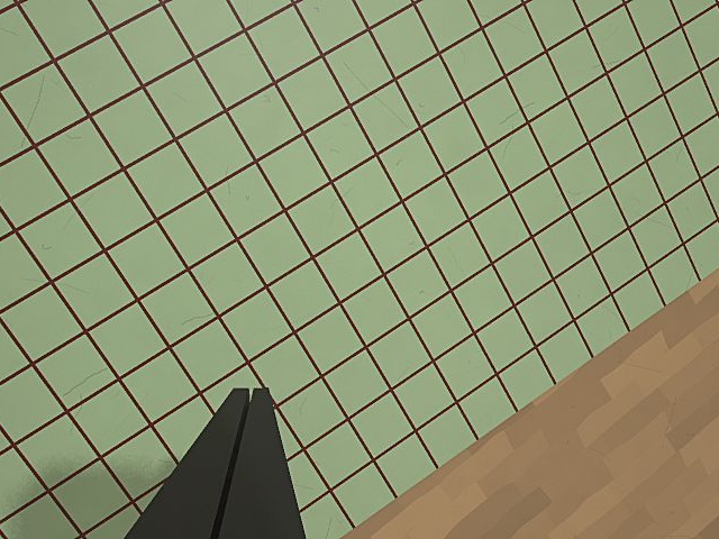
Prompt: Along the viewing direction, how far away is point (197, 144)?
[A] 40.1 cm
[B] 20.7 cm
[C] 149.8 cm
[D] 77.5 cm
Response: [B] 20.7 cm

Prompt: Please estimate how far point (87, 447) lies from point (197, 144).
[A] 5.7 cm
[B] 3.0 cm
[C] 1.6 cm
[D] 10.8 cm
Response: [D] 10.8 cm

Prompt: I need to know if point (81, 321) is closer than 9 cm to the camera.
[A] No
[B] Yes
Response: [A] No

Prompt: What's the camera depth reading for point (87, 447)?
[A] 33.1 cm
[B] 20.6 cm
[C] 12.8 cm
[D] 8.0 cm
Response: [B] 20.6 cm

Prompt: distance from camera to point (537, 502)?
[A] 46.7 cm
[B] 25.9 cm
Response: [B] 25.9 cm

